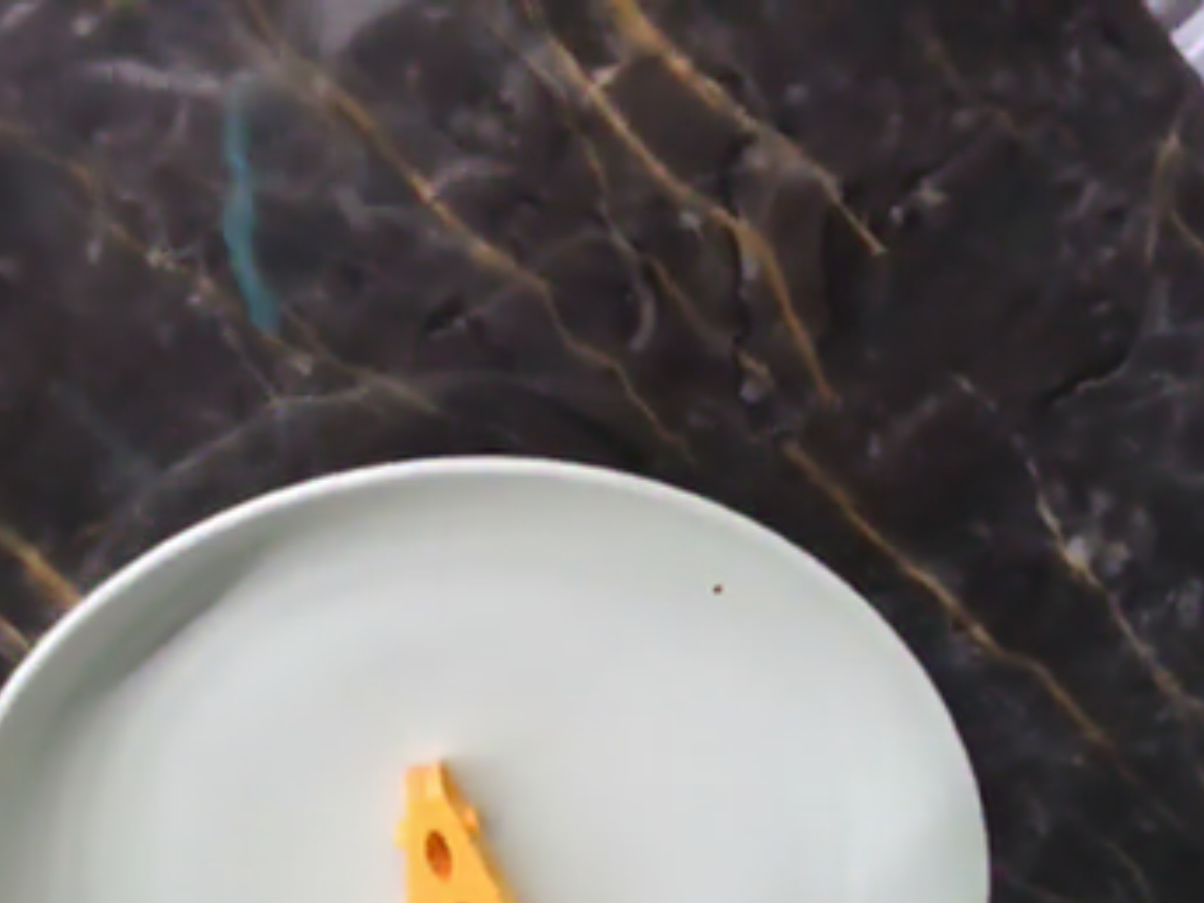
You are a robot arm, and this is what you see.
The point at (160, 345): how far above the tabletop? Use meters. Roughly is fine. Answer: about 0.00 m
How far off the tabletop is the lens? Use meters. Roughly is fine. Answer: about 0.28 m
